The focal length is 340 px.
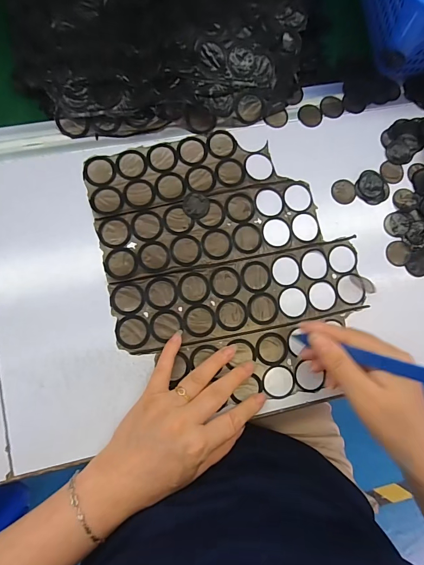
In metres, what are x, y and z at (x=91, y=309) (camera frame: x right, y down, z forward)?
(-0.119, 0.027, 0.337)

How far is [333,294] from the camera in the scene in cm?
36.1

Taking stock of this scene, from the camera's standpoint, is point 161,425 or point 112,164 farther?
point 112,164

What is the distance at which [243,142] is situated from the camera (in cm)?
37.3

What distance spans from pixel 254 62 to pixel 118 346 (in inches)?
12.66

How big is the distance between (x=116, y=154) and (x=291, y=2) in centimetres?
24.4

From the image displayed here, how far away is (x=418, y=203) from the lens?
0.381 meters

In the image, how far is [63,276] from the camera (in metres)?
0.340

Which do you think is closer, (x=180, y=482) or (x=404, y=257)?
(x=180, y=482)

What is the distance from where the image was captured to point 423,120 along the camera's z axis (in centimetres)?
39.8

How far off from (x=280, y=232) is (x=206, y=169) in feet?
0.340

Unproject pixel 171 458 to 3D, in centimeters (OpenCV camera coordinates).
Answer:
(-3.3, 14.3, 27.6)

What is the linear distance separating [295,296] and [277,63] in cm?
25.0

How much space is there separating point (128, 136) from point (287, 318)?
0.835 feet

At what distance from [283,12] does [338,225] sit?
0.230 metres

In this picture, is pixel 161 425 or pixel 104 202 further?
pixel 104 202

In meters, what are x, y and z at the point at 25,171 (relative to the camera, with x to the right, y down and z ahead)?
(-0.191, -0.114, 0.350)

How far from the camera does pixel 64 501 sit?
0.272 meters

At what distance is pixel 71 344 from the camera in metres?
0.331

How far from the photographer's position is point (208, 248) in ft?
1.165

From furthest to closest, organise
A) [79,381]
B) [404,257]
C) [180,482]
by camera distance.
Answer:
[404,257] → [79,381] → [180,482]

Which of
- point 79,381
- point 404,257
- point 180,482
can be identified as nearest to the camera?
point 180,482

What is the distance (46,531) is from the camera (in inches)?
10.22
